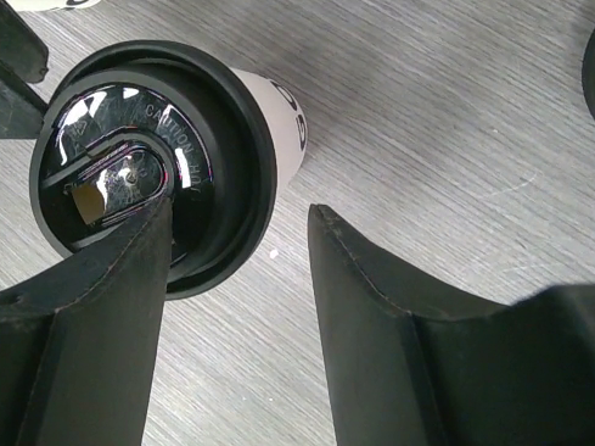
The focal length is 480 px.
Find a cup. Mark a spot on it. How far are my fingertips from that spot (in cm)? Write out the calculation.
Where the fingertips would meet: pixel (237, 215), depth ≈ 14.9 cm
Cup: pixel (151, 121), depth ≈ 14.5 cm
Ahead = object depth - fingertip depth = 14.5 - 14.9 = -0.4 cm
Right of the fingertips ≈ -2.6 cm
Down from the fingertips ≈ -2.9 cm
Straight-line distance = √(ahead² + right² + down²) = √((-0.4)² + (-2.6)² + (-2.9)²) = 3.9 cm
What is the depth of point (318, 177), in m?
0.259
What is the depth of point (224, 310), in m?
0.295
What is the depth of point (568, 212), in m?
0.220
